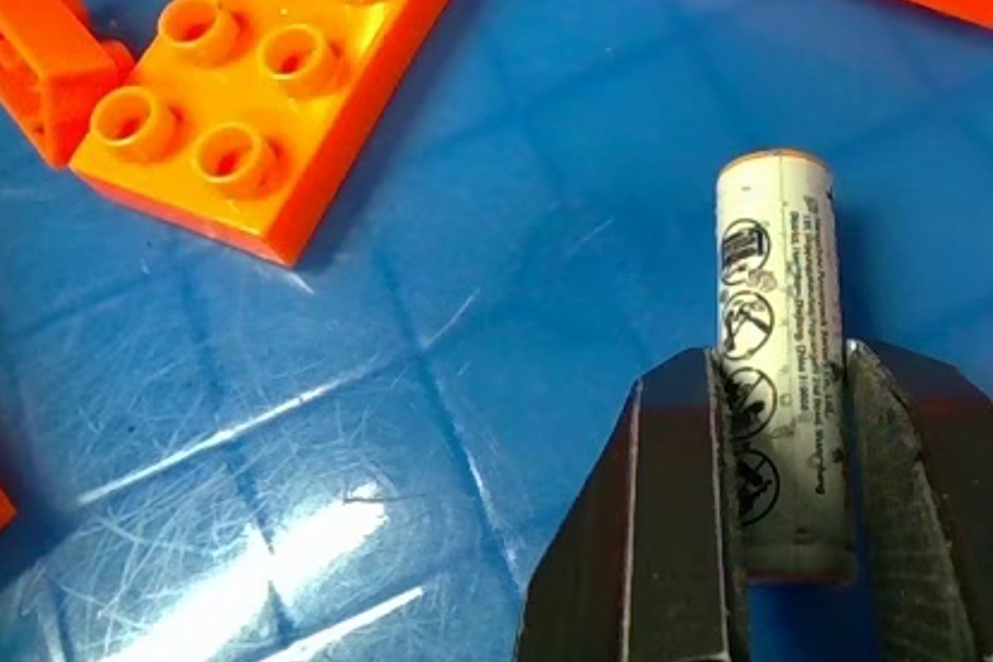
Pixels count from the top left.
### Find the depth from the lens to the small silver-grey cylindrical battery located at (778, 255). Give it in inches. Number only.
4

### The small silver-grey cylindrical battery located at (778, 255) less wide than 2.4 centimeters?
Yes.

